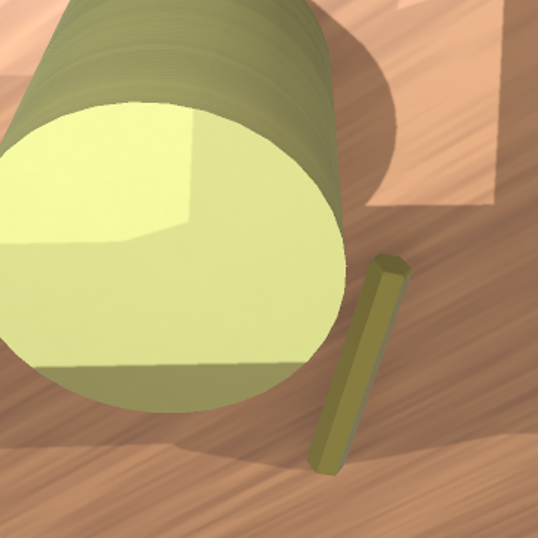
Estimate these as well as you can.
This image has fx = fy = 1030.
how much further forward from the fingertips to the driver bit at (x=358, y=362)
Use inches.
approx. 1.2 inches
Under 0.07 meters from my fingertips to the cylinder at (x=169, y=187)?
yep
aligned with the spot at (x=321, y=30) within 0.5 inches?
nope
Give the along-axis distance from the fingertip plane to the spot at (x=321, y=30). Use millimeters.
approx. 31 millimeters
